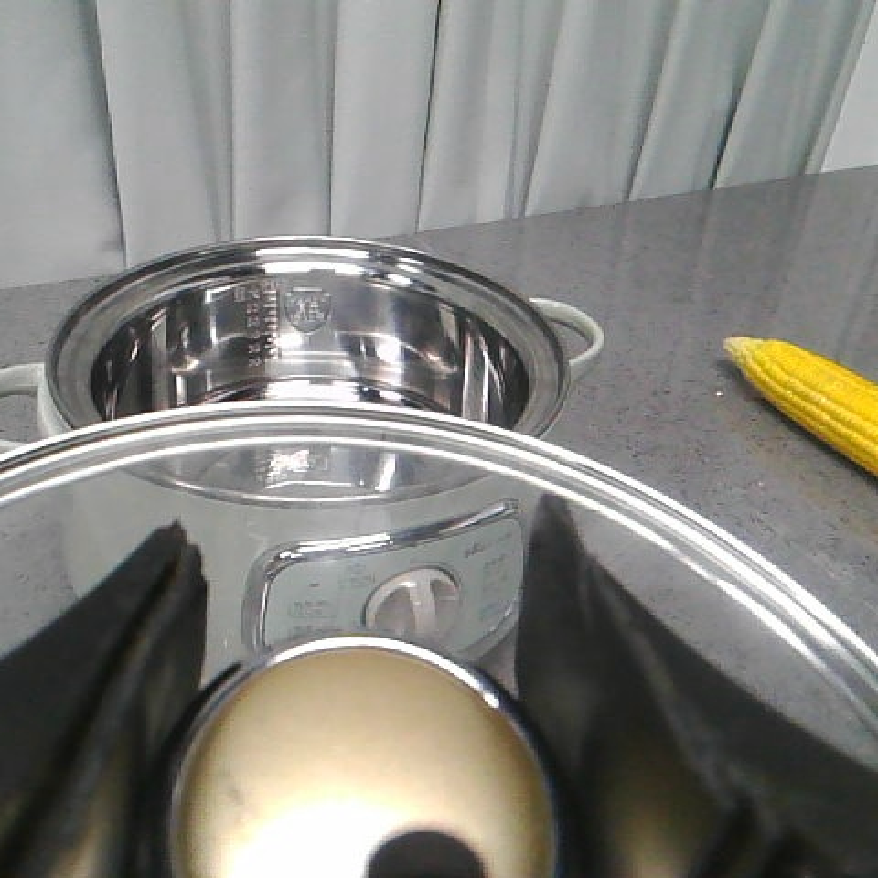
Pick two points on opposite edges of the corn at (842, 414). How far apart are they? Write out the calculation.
Physical span ≈ 4.8 cm
Endpoints: (827, 441), (864, 378)
Apparent span = √((864 − 827)² + (441 − 378)²) = 73 px
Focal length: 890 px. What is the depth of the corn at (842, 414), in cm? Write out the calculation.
Depth = focal length × physical span ÷ apparent span = 890 × 4.8 ÷ 73 = 58.5 cm
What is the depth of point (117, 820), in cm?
8.3
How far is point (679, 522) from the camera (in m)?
0.175
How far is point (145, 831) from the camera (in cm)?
8.9
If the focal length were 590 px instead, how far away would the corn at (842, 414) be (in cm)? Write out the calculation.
Depth = focal length × physical span ÷ apparent span = 590 × 4.8 ÷ 73 = 38.8 cm
